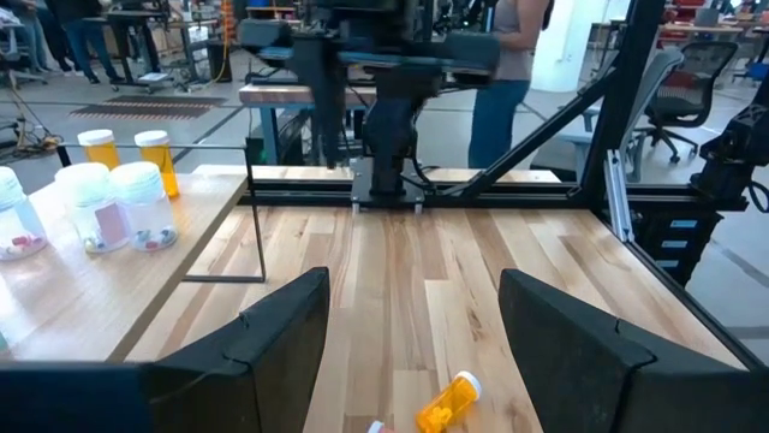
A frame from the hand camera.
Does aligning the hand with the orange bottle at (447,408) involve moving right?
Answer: Yep
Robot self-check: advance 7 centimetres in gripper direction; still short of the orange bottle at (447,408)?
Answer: Yep
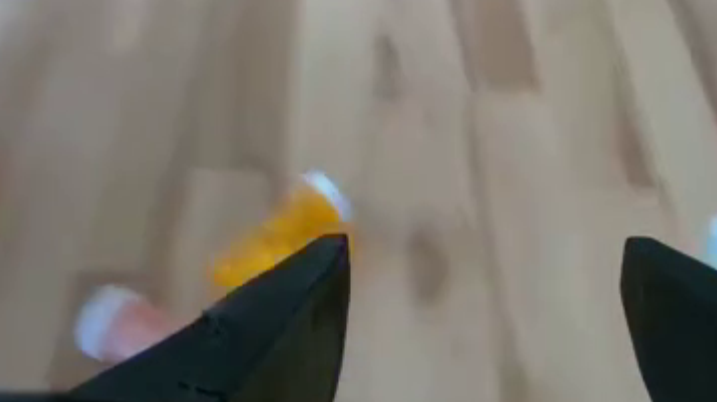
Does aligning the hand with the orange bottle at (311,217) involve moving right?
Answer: Nope
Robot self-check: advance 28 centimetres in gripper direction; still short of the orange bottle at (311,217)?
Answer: Nope
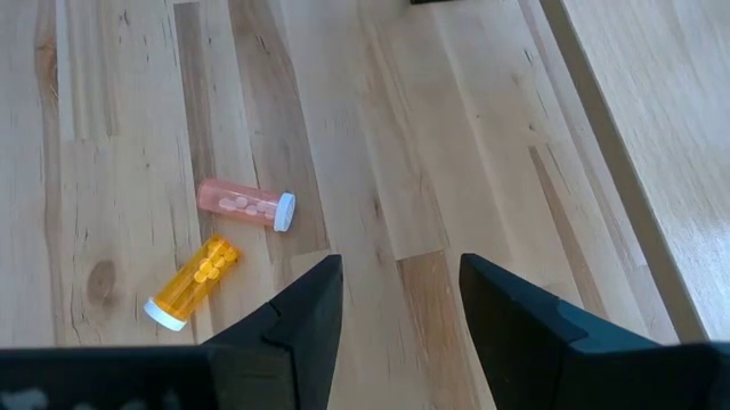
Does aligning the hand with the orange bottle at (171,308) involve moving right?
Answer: Nope
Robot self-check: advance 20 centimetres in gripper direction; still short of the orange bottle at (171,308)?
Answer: Nope
